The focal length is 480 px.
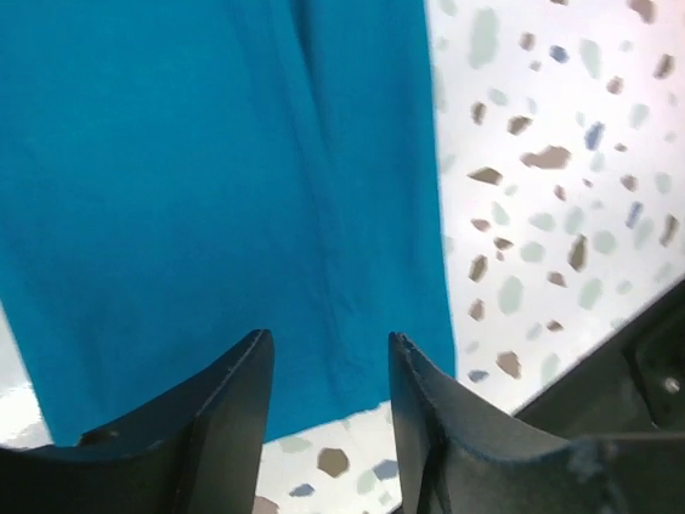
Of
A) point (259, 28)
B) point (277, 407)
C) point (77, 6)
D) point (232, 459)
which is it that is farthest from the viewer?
point (277, 407)

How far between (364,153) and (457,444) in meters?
0.163

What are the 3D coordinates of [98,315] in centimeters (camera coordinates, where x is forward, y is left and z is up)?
(18.8, 9.6, -2.3)

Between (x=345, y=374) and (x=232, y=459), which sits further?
(x=345, y=374)

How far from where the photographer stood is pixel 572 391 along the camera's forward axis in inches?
11.09

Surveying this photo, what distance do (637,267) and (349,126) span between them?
20.4 centimetres

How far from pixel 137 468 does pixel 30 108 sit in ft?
0.537

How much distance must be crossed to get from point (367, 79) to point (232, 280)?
0.342ft

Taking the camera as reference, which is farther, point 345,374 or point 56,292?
point 345,374

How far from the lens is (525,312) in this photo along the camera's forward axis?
0.261 m

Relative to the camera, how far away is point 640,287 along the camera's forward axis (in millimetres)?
289

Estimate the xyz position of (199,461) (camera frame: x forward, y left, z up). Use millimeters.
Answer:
(72, 22, -31)

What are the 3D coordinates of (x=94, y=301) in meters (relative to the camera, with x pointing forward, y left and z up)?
(0.186, 0.097, -0.018)

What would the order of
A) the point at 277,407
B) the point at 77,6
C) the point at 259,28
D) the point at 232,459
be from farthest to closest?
the point at 277,407 > the point at 259,28 > the point at 77,6 > the point at 232,459

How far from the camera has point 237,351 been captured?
12.2 cm

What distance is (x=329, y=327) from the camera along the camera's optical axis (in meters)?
0.220

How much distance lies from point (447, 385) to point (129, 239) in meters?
0.141

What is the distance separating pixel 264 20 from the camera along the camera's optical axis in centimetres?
18.8

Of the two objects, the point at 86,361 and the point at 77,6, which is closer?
the point at 77,6

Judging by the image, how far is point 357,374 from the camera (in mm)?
225

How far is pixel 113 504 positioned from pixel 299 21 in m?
0.189

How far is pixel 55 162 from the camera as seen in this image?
173mm

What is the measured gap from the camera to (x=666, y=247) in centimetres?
29.0
